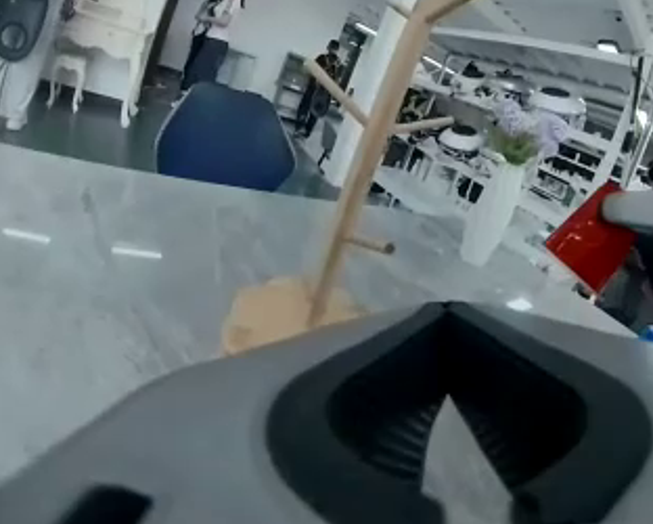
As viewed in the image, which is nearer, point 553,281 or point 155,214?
point 155,214

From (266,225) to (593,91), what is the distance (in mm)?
2218

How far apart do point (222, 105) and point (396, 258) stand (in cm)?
78.9

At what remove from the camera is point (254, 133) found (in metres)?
1.025

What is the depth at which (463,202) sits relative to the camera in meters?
2.335

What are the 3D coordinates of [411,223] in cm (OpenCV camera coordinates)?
(18.3, -8.0, 68.5)

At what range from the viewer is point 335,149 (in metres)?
2.750

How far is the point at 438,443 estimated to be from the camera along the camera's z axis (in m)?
0.264

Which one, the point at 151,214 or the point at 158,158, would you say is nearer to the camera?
the point at 151,214

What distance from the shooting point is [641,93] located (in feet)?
2.442

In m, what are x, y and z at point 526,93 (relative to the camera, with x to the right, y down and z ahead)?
(1.149, -0.952, 1.412)

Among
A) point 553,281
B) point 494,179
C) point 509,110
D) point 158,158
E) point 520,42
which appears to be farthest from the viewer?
point 520,42

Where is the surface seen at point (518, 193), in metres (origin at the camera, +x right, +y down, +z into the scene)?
(0.349, -0.110, 0.506)

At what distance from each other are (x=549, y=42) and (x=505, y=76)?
1.410ft

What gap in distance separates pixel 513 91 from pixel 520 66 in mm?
624

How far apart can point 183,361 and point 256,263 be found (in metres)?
0.167

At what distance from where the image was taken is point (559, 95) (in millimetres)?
1184

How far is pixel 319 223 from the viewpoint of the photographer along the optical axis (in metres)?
0.563

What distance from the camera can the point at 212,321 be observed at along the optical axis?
327 millimetres

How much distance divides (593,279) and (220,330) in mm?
318

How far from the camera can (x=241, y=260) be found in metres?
0.417

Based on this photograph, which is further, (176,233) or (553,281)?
(553,281)

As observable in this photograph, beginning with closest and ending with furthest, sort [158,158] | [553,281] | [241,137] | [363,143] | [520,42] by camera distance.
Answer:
[363,143], [553,281], [158,158], [241,137], [520,42]
